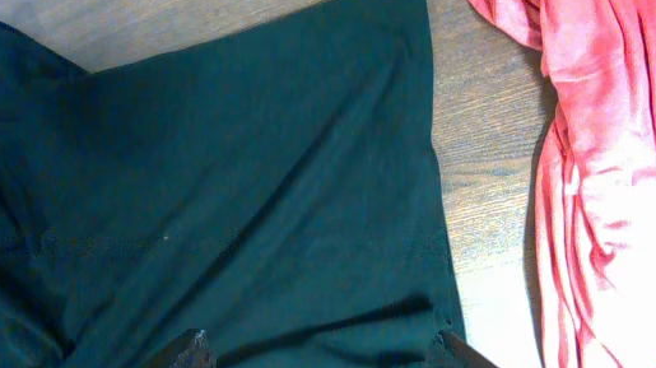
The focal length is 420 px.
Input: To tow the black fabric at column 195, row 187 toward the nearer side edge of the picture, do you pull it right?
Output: no
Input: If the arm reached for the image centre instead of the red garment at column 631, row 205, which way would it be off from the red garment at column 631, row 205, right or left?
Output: left
